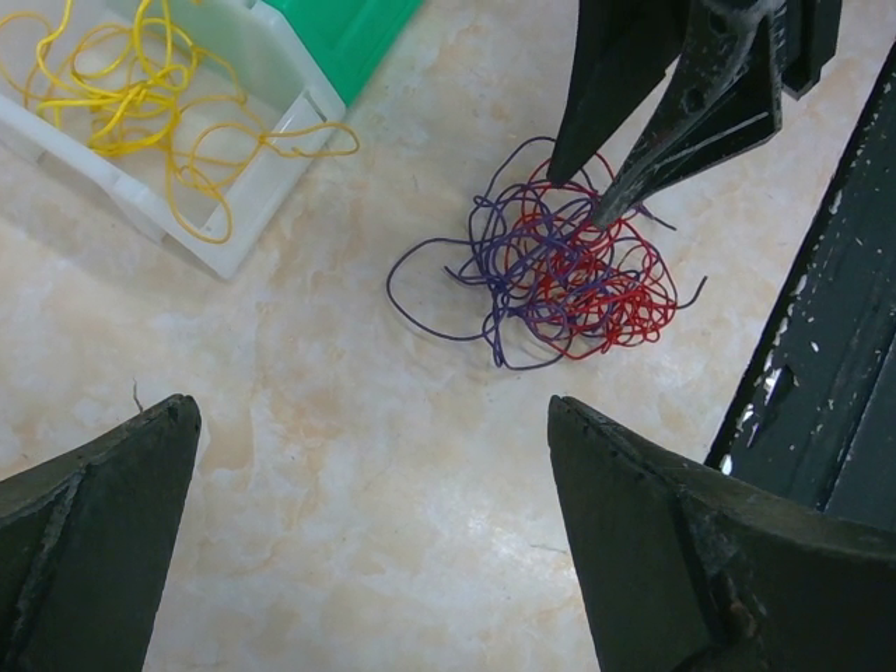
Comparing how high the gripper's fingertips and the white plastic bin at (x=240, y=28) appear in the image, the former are lower.
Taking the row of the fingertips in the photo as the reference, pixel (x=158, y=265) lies above it.
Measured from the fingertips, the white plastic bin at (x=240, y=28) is 25.0 cm away.
